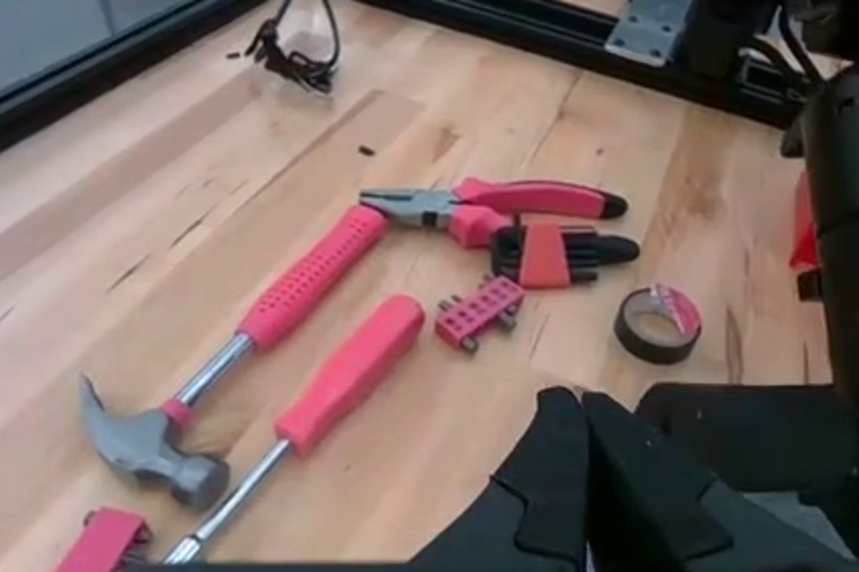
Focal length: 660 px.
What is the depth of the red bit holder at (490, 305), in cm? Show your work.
Actual span ≈ 5.0 cm
Edges: (439, 335), (523, 293)
Apparent span = √((523 − 439)² + (335 − 293)²) = 94 px
Distance from the camera = focal length × actual span ÷ apparent span = 660 × 5.0 ÷ 94 = 35.1 cm
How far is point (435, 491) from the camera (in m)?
0.27
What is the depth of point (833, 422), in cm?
17.6
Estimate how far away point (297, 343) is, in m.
0.31
